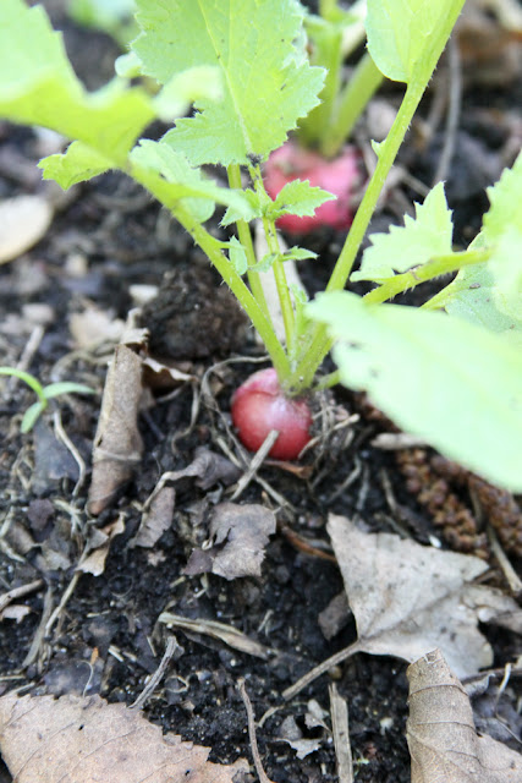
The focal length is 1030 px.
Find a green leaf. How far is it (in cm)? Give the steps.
Pixel: (187, 181)
Endpoints: (135, 147), (248, 219)
Size in pixels = sqrt((248 - 135)^2 + (219 - 147)^2) = 134 px
Physical size ≈ 2.7 cm
Depth = focal length * physical size / size in pixels = 1030 * 2.7 / 134 = 20.8 cm
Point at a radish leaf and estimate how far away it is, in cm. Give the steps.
Pixel: (410, 240)
Endpoints: (351, 279), (450, 209)
Size in pixels = sqrt((450 - 351)^2 + (279 - 209)^2) = 121 px
Physical size ≈ 2.4 cm
Depth = focal length * physical size / size in pixels = 1030 * 2.4 / 121 = 20.4 cm
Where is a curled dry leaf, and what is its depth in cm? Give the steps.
Pixel: (116, 430)
Endpoints: (99, 513), (130, 349)
Size in pixels = sqrt((130 - 99)^2 + (513 - 349)^2) = 167 px
Physical size ≈ 4.0 cm
Depth = focal length * physical size / size in pixels = 1030 * 4.0 / 167 = 24.7 cm
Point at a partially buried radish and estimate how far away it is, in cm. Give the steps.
Pixel: (317, 176)
Endpoints: (268, 159), (352, 204)
Size in pixels = sqrt((352 - 268)^2 + (204 - 159)^2) = 95 px
Physical size ≈ 3.0 cm
Depth = focal length * physical size / size in pixels = 1030 * 3.0 / 95 = 32.5 cm
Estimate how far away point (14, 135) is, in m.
0.36
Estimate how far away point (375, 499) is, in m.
0.26
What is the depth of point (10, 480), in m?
0.25
